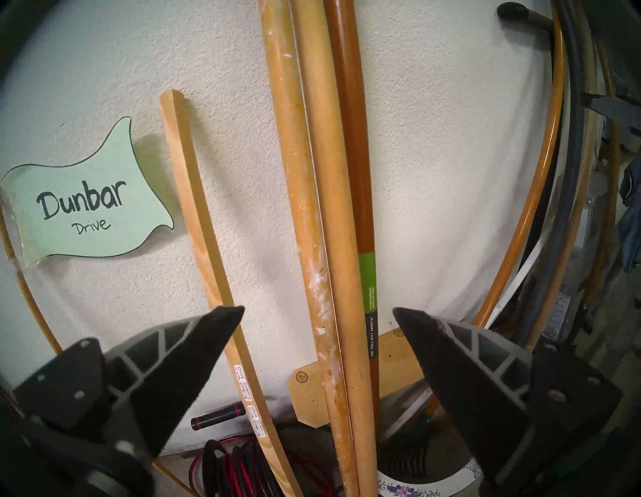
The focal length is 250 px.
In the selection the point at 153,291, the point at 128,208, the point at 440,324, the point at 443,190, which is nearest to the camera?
the point at 440,324

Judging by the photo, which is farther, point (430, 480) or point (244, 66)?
point (430, 480)

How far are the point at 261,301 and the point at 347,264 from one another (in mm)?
251

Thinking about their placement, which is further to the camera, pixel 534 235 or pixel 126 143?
pixel 534 235

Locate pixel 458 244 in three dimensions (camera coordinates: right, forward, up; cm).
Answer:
(32.7, 55.0, 1.2)

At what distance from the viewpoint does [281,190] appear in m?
0.34

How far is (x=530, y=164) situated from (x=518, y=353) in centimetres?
67.2

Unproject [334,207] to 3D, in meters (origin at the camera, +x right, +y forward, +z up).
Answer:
(0.014, 0.213, 0.037)

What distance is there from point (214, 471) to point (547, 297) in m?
0.88

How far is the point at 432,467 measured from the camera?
543 mm

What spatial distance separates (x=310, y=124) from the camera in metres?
0.20

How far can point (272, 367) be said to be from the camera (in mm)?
535

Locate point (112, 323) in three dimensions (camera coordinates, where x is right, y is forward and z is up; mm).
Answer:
(-337, 342, -121)

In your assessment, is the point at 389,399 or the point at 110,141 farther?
the point at 389,399

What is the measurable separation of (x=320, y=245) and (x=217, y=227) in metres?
0.19

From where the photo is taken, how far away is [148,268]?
32.3 centimetres

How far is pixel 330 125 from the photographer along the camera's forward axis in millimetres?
197

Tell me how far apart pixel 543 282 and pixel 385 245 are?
1.376 feet

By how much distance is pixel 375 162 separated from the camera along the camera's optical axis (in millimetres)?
372

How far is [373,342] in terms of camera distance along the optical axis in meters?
0.36

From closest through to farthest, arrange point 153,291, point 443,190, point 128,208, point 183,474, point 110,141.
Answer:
point 110,141
point 128,208
point 153,291
point 443,190
point 183,474

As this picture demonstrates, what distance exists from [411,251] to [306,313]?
0.827 ft

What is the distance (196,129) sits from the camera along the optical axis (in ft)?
0.88
